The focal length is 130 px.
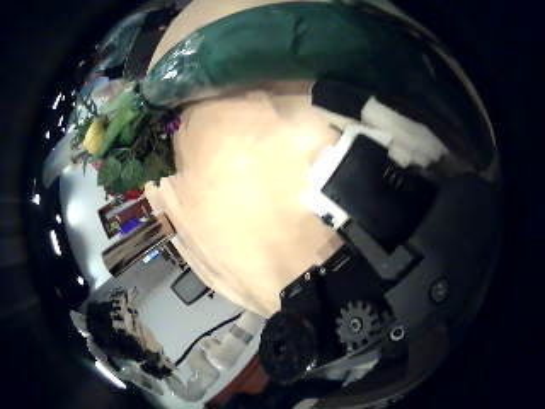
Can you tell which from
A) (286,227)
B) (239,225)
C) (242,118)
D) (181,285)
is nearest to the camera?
(242,118)

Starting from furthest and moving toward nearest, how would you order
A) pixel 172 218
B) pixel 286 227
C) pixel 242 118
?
1. pixel 172 218
2. pixel 286 227
3. pixel 242 118

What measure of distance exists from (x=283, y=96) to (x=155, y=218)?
485mm

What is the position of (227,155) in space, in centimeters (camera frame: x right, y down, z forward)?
(-3.7, -4.0, 10.8)

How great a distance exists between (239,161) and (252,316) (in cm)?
56.2

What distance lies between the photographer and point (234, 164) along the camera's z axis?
0.355 ft

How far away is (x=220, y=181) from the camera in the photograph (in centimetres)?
12.8

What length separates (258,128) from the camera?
8.2cm

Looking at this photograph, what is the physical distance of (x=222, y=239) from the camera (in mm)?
189

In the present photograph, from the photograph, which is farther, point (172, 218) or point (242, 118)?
point (172, 218)

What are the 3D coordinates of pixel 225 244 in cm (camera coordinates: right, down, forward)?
(-6.7, 6.8, 19.2)

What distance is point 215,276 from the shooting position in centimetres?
36.6

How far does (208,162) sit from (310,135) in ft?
0.346

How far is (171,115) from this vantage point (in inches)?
4.58

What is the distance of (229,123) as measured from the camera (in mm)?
92

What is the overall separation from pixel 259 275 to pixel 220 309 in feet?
7.182

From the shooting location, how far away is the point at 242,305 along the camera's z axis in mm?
404

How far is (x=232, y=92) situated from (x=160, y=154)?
0.147 meters

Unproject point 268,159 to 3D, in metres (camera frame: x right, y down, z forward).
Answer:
(0.000, -0.030, 0.090)

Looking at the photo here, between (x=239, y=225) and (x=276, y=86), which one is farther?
(x=239, y=225)

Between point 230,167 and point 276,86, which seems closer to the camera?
point 276,86

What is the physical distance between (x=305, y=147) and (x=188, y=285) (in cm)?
211.9

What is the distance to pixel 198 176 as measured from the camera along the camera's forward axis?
0.148 m
